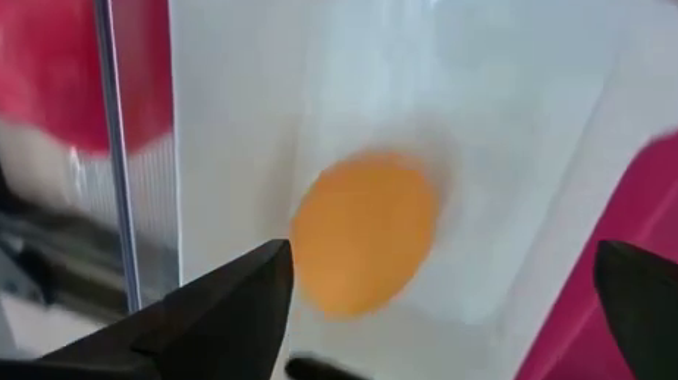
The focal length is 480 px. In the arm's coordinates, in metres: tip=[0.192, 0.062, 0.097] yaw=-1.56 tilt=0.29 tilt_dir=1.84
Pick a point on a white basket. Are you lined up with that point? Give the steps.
White basket: at (542, 103)
Spot straight below the gripper: (494, 127)
Error right in the picture ≈ 0.018 m
Error up in the picture ≈ 0.012 m
Picture right, in the arm's axes = (cos(yaw), sin(yaw)) = (cos(-1.56), sin(-1.56)) = (0.011, -1.000)
Picture up, in the arm's axes = (-sin(yaw), cos(yaw)) = (1.000, 0.011)
Move = error right * picture right + error up * picture up = 0.018 * (0.011, -1.000) + 0.012 * (1.000, 0.011) = (0.012, -0.018) m
New position = tip + move = (0.192, 0.062) + (0.012, -0.018) = (0.204, 0.044) m
Distance to move = sqrt(0.012^2 + (-0.018)^2) = 0.022 m
Lined up (within 0.02 m)? 0.022 >= 0.02, so no
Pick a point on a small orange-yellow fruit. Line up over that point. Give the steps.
Small orange-yellow fruit: at (364, 231)
Spot straight below the gripper: (494, 127)
Error right in the picture ≈ -0.043 m
Error up in the picture ≈ -0.034 m
Picture right, in the arm's axes = (cos(yaw), sin(yaw)) = (cos(-1.56), sin(-1.56)) = (0.011, -1.000)
Picture up, in the arm's axes = (-sin(yaw), cos(yaw)) = (1.000, 0.011)
Move = error right * picture right + error up * picture up = -0.043 * (0.011, -1.000) + (-0.034) * (1.000, 0.011) = (-0.034, 0.043) m
New position = tip + move = (0.192, 0.062) + (-0.034, 0.043) = (0.158, 0.105) m
Distance to move = sqrt((-0.034)^2 + 0.043^2) = 0.055 m
Lined up to begin with (within 0.02 m)? 0.055 >= 0.02, so no
